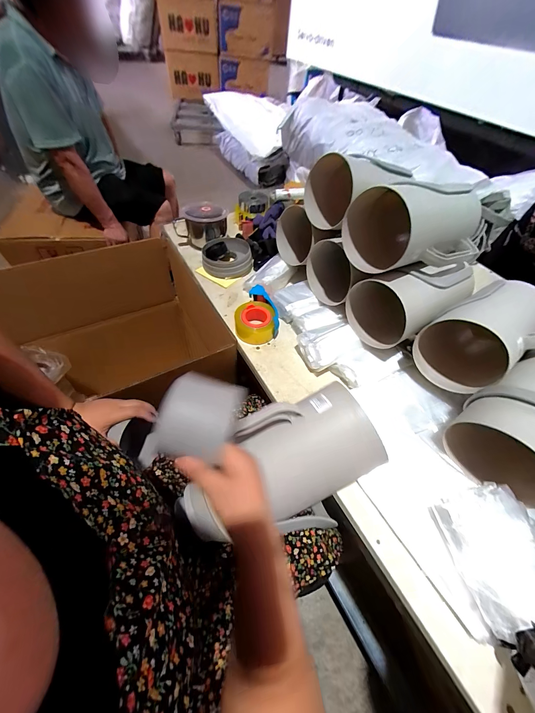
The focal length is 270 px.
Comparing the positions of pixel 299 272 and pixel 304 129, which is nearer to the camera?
pixel 299 272

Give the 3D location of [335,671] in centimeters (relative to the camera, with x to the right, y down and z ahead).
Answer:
(19.4, 89.7, 77.5)

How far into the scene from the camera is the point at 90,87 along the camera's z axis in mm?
1122

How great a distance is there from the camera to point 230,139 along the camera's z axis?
2.270 m

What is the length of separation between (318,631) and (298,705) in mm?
850

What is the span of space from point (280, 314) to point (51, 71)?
51.59 inches

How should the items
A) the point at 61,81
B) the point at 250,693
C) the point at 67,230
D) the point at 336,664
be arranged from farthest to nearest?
the point at 67,230
the point at 61,81
the point at 336,664
the point at 250,693

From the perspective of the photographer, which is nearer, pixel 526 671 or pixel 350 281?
pixel 526 671

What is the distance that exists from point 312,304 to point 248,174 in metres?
2.148

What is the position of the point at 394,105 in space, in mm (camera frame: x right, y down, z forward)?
(782, -1549, 1681)

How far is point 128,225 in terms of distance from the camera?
53.49 inches

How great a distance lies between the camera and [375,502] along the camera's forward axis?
1.613ft

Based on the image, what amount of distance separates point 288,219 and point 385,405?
58.1cm

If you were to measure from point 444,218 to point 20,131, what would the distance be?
1.508 metres

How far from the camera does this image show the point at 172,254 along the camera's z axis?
2.895 ft

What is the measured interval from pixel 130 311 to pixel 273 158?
71.92 inches

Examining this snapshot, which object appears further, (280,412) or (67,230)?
(67,230)

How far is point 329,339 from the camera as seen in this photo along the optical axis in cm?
64.6

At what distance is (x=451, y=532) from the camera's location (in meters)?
0.428

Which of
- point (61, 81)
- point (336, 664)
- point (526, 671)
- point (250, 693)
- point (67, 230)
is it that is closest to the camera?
point (250, 693)

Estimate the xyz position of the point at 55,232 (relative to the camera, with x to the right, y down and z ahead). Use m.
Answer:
(-1.021, -0.599, 1.312)

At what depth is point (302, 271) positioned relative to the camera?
803 mm

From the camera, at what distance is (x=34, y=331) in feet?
3.426
